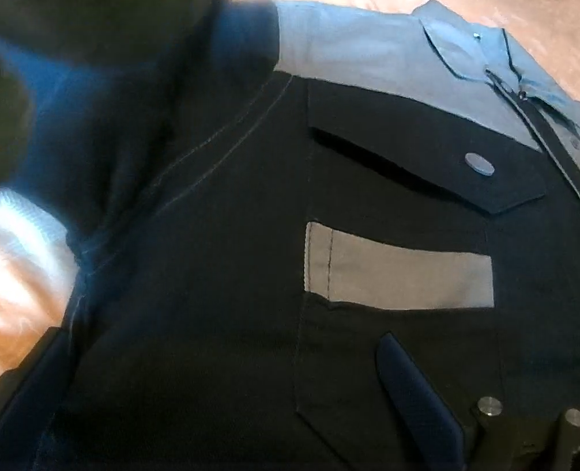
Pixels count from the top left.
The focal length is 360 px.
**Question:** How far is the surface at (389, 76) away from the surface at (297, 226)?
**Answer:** It comes to 0.142 metres.

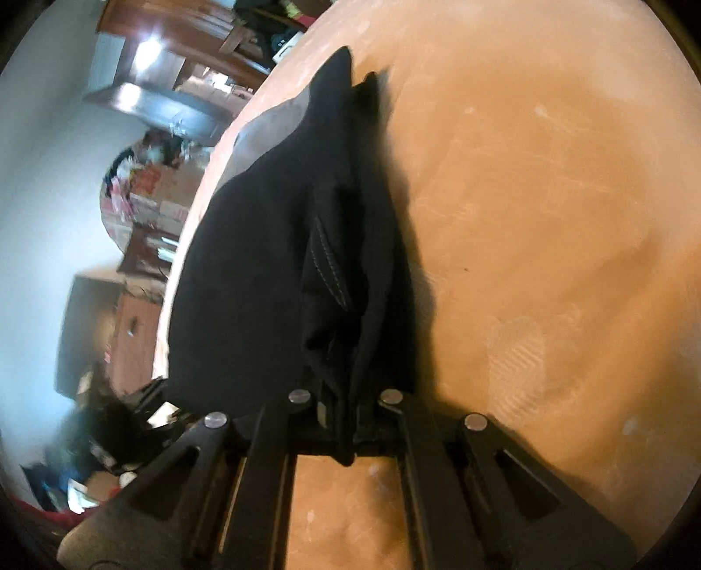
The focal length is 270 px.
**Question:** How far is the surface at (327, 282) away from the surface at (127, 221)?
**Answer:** It comes to 2.107 metres.

